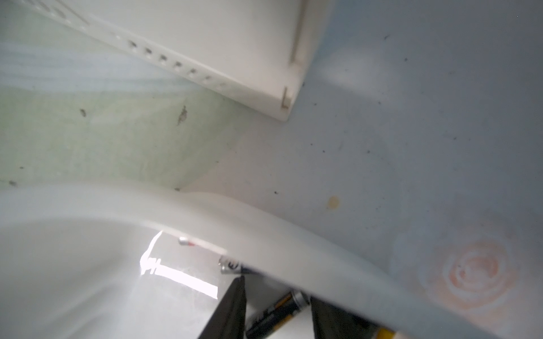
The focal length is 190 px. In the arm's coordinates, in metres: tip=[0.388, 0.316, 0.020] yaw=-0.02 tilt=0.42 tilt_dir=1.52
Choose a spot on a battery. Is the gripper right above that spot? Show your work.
Battery: pixel (266, 323)
Where the gripper would land: (273, 281)
Error right in the picture ≈ -0.004 m
Error up in the picture ≈ -0.019 m
Picture right, in the arm's axes = (cos(yaw), sin(yaw)) = (cos(-0.02), sin(-0.02)) = (1.000, -0.020)
Picture up, in the arm's axes = (-sin(yaw), cos(yaw)) = (0.020, 1.000)
Move = error right × picture right + error up × picture up = -0.004 × (1.000, -0.020) + (-0.019) × (0.020, 1.000) = (-0.004, -0.019) m
Target = tip + move = (0.388, 0.316) + (-0.004, -0.019) = (0.384, 0.297) m
Length of the move = √((-0.004)² + (-0.019)²) = 0.019 m
Lined up (within 0.02 m)? 0.019 < 0.02, so yes
